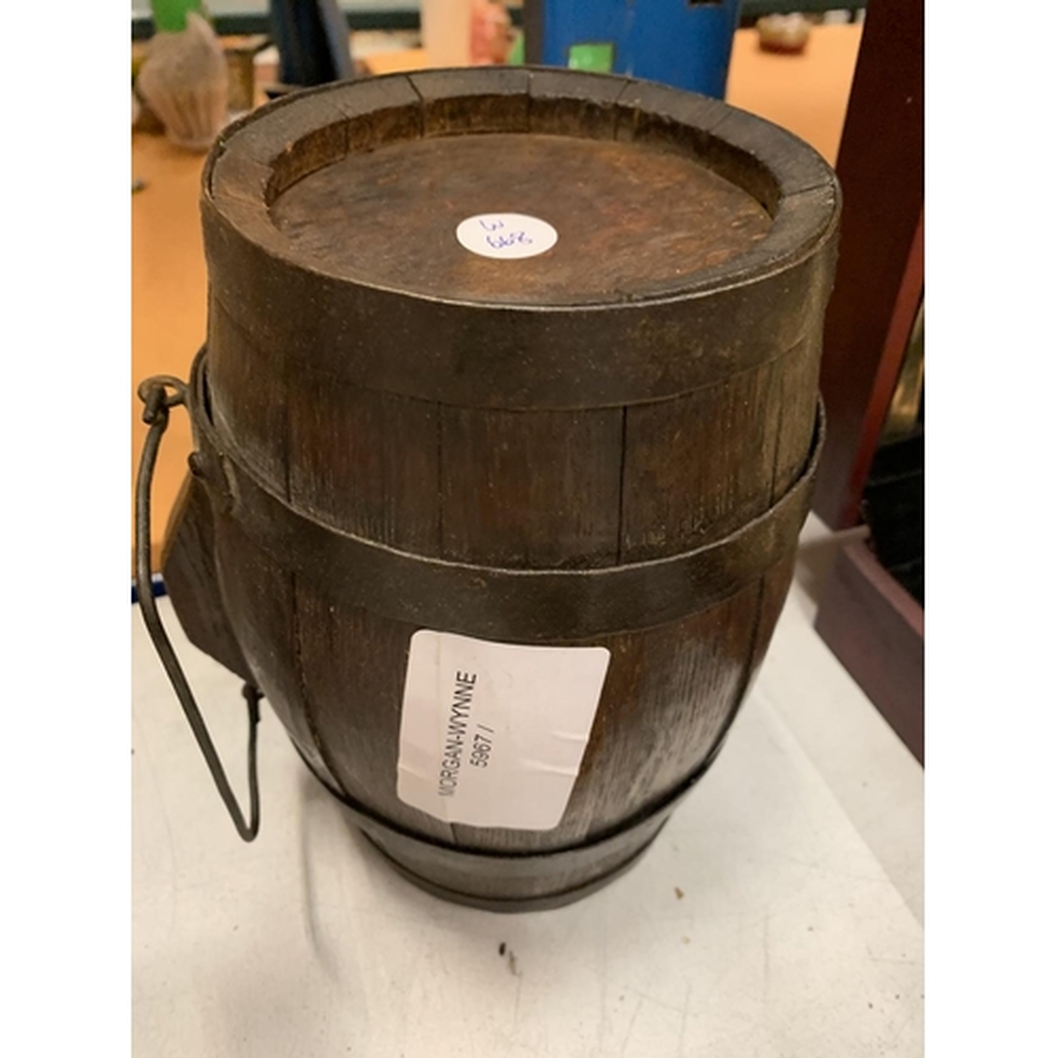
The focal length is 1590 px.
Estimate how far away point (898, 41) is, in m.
0.53
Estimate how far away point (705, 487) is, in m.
0.36
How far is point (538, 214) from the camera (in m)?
0.39
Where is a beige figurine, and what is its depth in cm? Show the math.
Position in the image: (187, 83)
Endpoints: (189, 13), (193, 149)
Span in the image = √((193 − 189)² + (149 − 13)²) = 136 px
True span ≈ 6.5 cm
Depth = focal length × true span ÷ span in the image = 1590 × 6.5 ÷ 136 = 76.0 cm
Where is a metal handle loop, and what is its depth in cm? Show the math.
Position in the image: (157, 422)
Endpoints: (140, 384), (246, 841)
Span in the image = √((246 − 140)² + (841 − 384)²) = 469 px
True span ≈ 11.7 cm
Depth = focal length × true span ÷ span in the image = 1590 × 11.7 ÷ 469 = 39.7 cm
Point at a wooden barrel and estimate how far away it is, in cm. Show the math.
Position in the image: (502, 449)
Endpoints: (477, 900), (527, 75)
Span in the image = √((527 − 477)² + (900 − 75)²) = 827 px
True span ≈ 19.1 cm
Depth = focal length × true span ÷ span in the image = 1590 × 19.1 ÷ 827 = 36.7 cm
